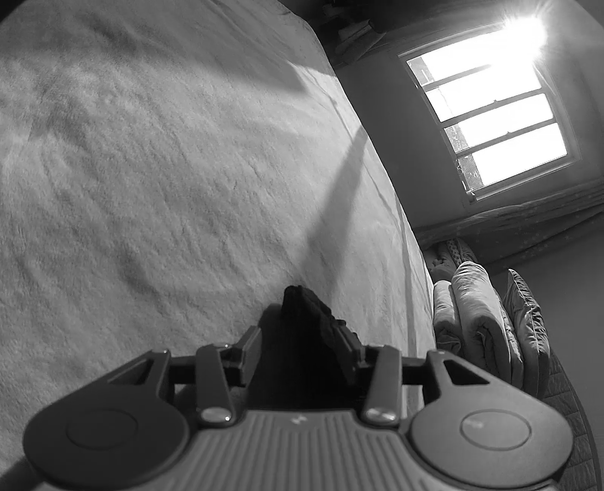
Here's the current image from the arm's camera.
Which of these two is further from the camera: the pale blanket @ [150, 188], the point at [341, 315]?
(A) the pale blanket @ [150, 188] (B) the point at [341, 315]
B

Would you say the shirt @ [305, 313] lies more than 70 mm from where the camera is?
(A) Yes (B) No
A

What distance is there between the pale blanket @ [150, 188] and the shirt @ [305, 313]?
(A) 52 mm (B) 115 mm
B

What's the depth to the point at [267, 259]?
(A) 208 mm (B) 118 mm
A

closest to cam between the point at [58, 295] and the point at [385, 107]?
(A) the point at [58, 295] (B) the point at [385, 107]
A

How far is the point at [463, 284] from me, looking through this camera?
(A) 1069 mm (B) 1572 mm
A

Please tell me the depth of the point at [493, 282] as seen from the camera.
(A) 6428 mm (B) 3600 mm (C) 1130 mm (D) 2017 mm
D

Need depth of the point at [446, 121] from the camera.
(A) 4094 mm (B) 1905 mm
B

